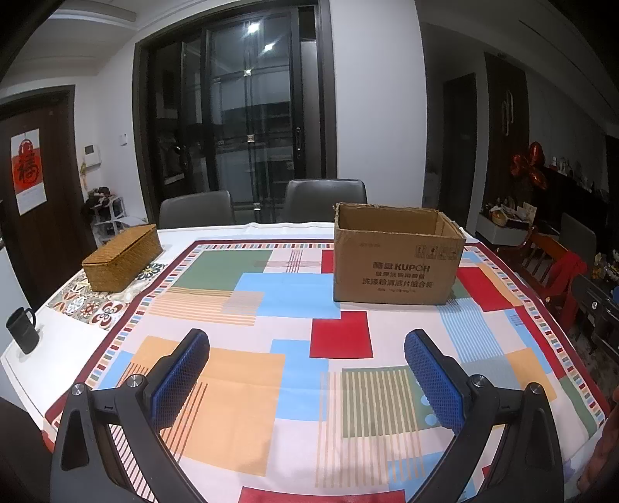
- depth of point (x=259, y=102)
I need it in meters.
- ~1.33 meters
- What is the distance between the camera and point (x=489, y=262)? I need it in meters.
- ~0.56 meters
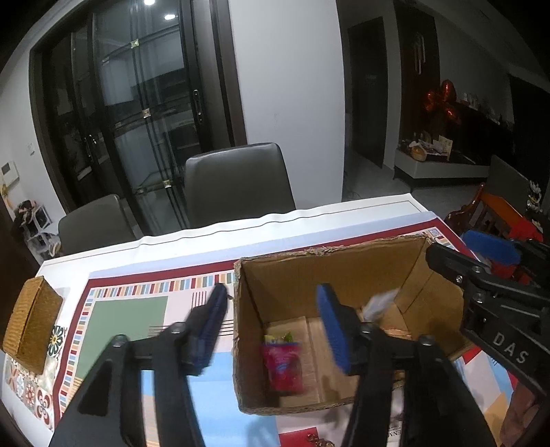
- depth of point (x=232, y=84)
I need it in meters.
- ~0.89 meters
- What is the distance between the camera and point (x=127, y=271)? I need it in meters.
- ~0.43 meters
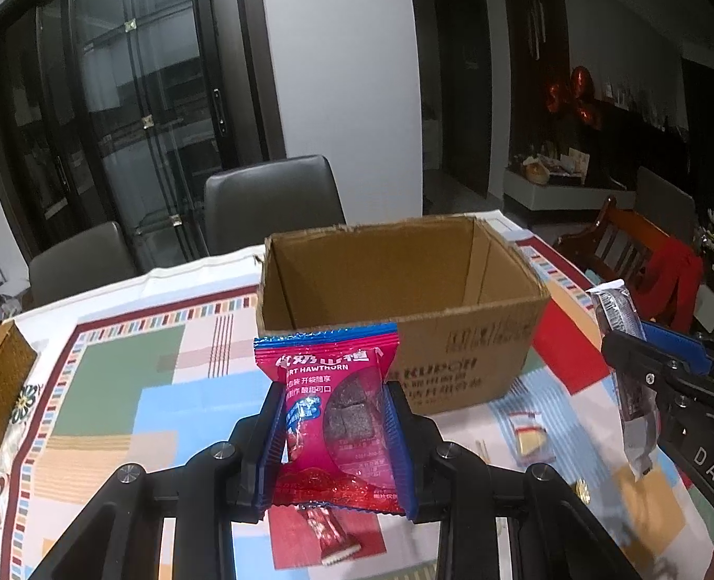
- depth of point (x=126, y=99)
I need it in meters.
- ~0.97 meters
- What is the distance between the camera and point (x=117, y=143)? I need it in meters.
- ~1.06 meters
